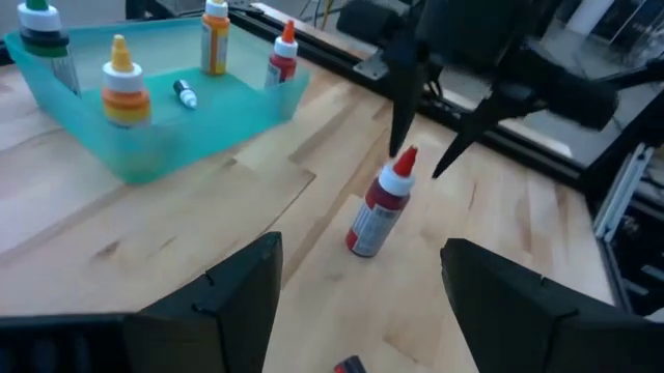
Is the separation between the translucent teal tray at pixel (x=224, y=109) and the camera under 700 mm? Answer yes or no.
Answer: Yes.
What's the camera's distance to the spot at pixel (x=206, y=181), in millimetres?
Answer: 338 mm.
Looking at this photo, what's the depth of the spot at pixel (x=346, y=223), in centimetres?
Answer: 35.5 cm.
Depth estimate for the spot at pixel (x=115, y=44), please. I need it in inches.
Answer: 9.9 in.
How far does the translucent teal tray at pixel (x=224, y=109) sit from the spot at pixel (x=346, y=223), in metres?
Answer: 0.170 m.
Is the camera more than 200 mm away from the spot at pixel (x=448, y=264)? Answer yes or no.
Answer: No.
